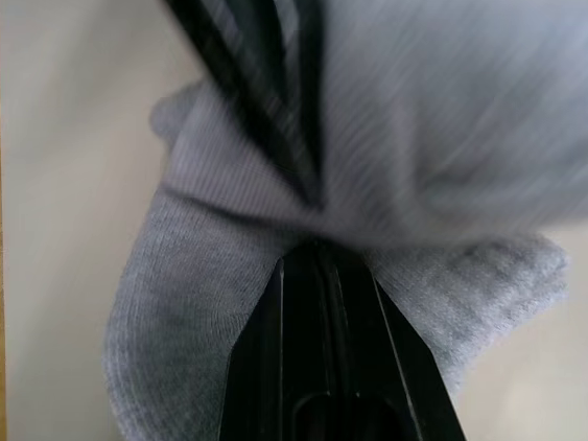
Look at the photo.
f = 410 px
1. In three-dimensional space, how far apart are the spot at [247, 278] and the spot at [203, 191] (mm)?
about 21 mm
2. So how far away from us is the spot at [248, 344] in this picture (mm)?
about 65 mm
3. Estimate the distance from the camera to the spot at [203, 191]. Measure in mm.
about 88 mm
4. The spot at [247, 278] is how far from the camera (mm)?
about 86 mm
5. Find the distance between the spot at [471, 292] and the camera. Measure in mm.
about 82 mm
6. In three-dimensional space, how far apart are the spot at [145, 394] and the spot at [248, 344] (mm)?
about 22 mm
